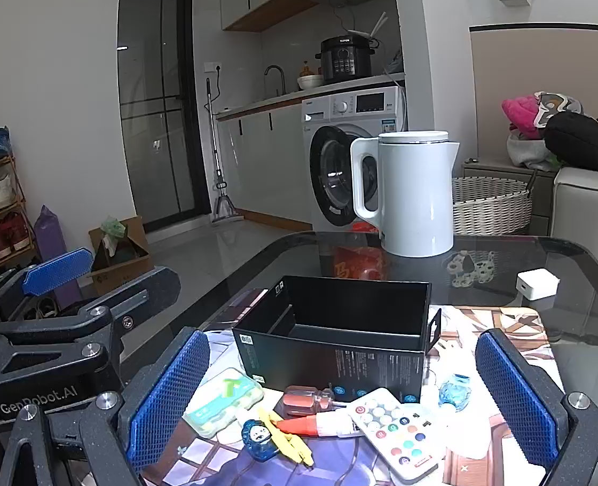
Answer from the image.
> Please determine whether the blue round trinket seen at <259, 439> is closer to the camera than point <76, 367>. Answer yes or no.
no
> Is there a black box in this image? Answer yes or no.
yes
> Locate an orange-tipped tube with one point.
<322, 427>
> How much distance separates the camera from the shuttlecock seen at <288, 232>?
I don't see the shuttlecock anywhere in the frame.
